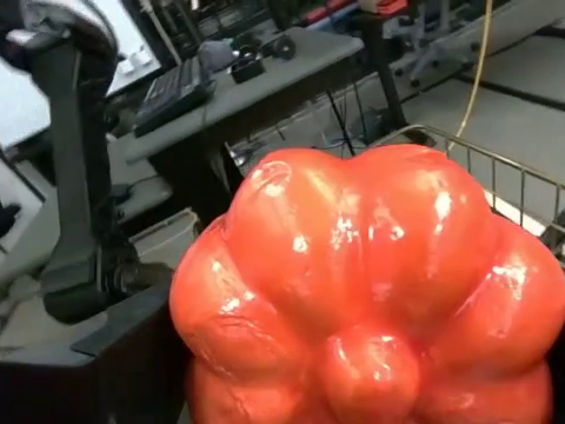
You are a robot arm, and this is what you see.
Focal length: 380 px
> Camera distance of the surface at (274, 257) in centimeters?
Approximately 7.2 centimeters.
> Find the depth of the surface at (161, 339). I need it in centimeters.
Depth: 8.0 centimeters.
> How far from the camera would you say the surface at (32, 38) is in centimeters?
The depth is 38.6 centimeters.
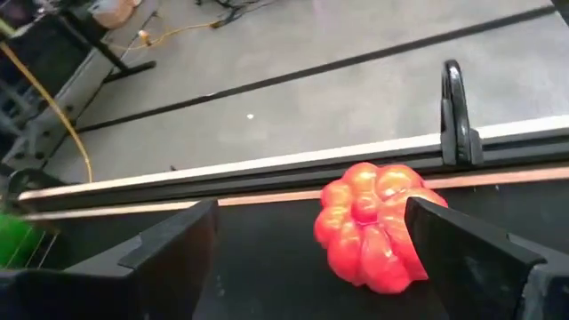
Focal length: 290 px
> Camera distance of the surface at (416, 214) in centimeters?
Approximately 9.9 centimeters.
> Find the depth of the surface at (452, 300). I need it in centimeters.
Depth: 8.1 centimeters.
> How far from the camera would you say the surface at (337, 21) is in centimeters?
The depth is 198.8 centimeters.
